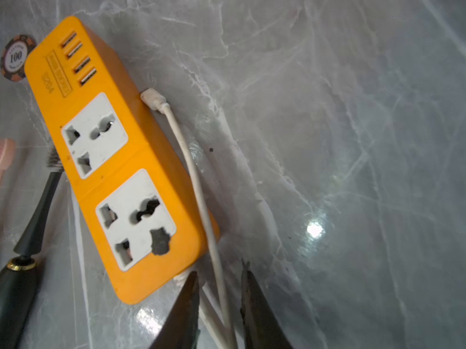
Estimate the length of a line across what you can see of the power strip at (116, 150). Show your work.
True size ≈ 15.7 cm
Edge pixels: (62, 20), (170, 278)
Size in pixels = √((170 - 62)² + (278 - 20)²) = 280 px
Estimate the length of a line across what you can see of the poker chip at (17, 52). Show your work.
True size ≈ 4.0 cm
Edge pixels: (9, 79), (24, 34)
Size in pixels = √((24 - 9)² + (79 - 34)²) = 47 px
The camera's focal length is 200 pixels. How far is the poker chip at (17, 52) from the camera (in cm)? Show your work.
Distance from the camera = focal length · true size / size in pixels = 200 · 4.0 / 47 = 17.0 cm
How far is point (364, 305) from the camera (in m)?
0.092
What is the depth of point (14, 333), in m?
0.130
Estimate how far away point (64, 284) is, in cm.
13.4
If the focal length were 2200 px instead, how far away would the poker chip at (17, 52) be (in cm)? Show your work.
Distance from the camera = focal length · true size / size in pixels = 2200 · 4.0 / 47 = 187.2 cm
